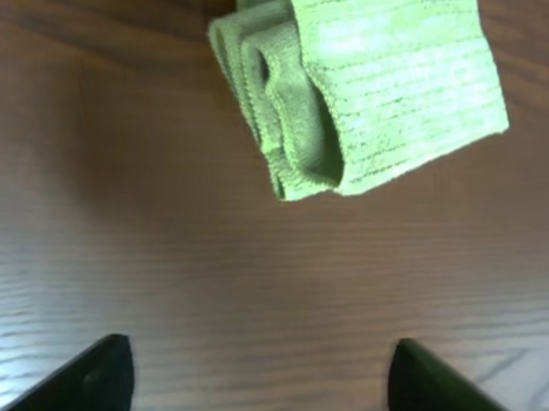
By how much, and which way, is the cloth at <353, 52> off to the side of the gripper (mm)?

45 mm right.

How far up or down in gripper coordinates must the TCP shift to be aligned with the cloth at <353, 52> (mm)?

44 mm up.

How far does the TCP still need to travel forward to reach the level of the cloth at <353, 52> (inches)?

5.8 in.

